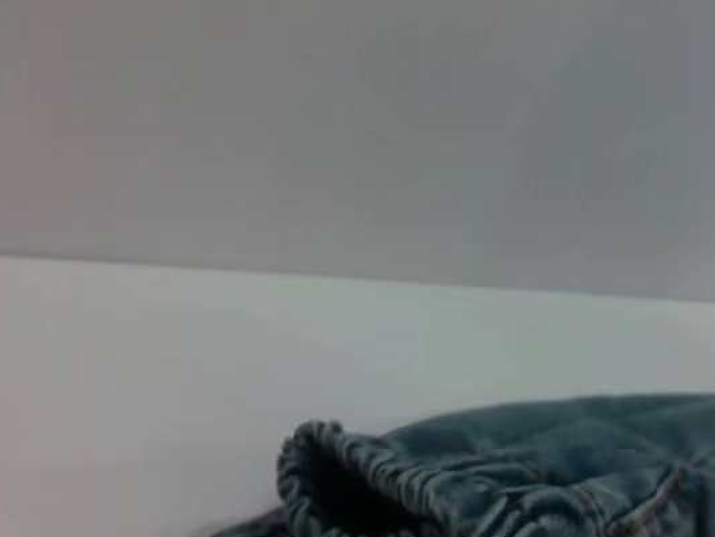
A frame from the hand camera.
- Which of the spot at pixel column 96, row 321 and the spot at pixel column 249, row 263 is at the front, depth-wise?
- The spot at pixel column 96, row 321
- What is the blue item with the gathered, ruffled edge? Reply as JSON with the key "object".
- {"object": "denim garment"}
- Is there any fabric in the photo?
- Yes, there is some fabric at the bottom right.
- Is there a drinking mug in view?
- No, there isn't.
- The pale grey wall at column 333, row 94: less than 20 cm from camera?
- No
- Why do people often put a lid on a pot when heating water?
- A lid keeps the heat in, so the water boils sooner.
